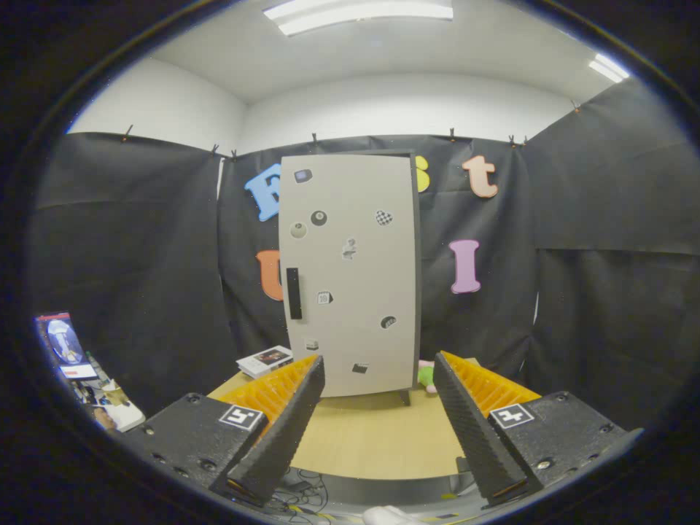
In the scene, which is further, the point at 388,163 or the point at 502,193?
the point at 502,193

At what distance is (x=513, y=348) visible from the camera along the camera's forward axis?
976 millimetres

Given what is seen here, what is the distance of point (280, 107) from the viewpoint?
50.13 inches

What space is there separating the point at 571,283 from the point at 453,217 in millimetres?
713

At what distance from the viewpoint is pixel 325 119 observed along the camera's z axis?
1.204m

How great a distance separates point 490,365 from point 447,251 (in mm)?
795

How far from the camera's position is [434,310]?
1113 millimetres

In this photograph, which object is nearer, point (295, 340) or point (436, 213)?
point (295, 340)

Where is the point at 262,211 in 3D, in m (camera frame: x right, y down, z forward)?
(-0.491, -0.319, 1.211)

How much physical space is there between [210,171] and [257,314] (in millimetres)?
989

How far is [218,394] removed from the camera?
69.5 centimetres

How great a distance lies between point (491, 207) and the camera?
1007 mm

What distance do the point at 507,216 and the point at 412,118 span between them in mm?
844

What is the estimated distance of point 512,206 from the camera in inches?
38.31

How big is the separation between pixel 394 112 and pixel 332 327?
4.493 feet

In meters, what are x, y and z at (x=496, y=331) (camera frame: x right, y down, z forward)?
(0.767, 0.423, 1.018)

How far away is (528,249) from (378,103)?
52.26 inches

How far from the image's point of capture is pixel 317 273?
564 mm

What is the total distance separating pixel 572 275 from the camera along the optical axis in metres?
0.697

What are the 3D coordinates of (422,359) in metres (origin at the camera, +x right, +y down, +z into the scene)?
(0.384, 0.605, 1.132)
